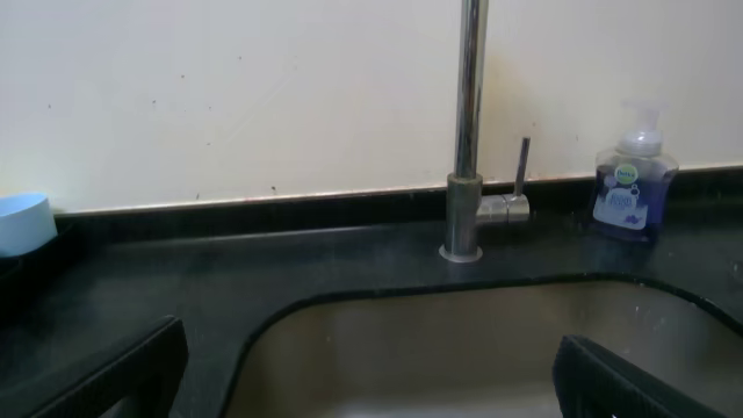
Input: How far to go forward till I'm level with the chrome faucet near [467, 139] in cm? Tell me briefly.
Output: 32.9 cm or so.
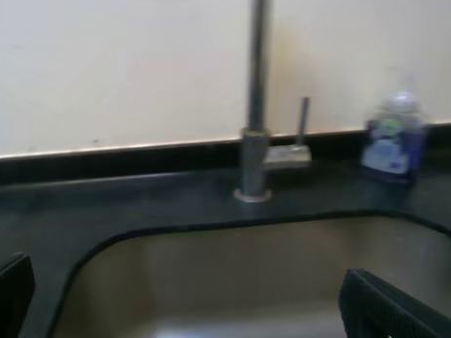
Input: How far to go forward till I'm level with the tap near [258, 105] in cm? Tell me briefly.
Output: 33.0 cm or so.
